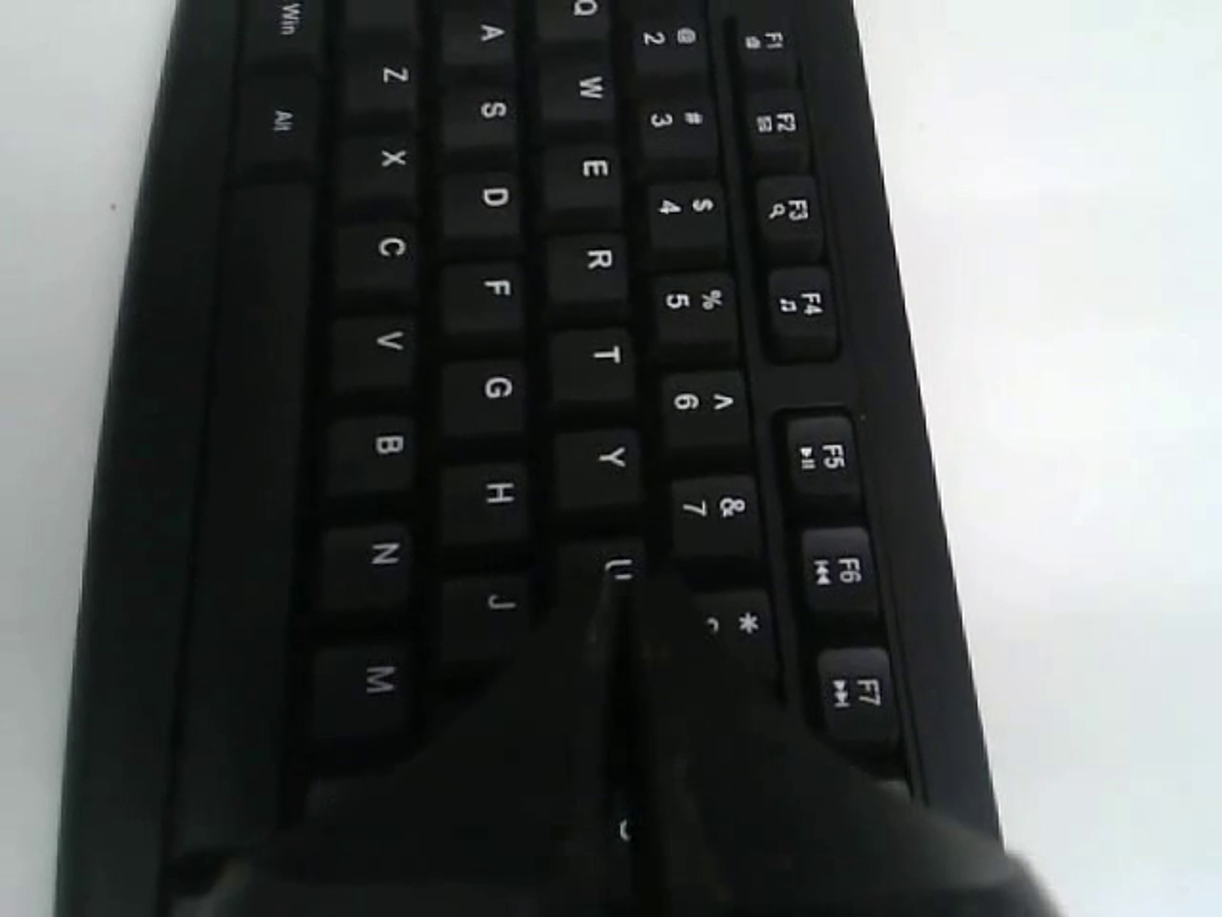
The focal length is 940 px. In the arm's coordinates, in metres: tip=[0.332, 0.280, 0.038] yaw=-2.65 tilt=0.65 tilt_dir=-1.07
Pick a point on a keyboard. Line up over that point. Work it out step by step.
Keyboard: at (516, 304)
Where the gripper would land: (616, 688)
Error right in the picture ≈ -0.019 m
Error up in the picture ≈ 0.067 m
Picture right, in the arm's axes = (cos(yaw), sin(yaw)) = (cos(-2.65), sin(-2.65)) = (-0.882, -0.472)
Picture up, in the arm's axes = (-sin(yaw), cos(yaw)) = (0.472, -0.882)
Move = error right × picture right + error up × picture up = -0.019 × (-0.882, -0.472) + 0.067 × (0.472, -0.882) = (0.048, -0.050) m
Target = tip + move = (0.332, 0.280) + (0.048, -0.050) = (0.380, 0.230) m
Length of the move = √(0.048² + (-0.050)²) = 0.069 m
Lined up before moving (within 0.02 m)? 0.069 ≥ 0.02, so no
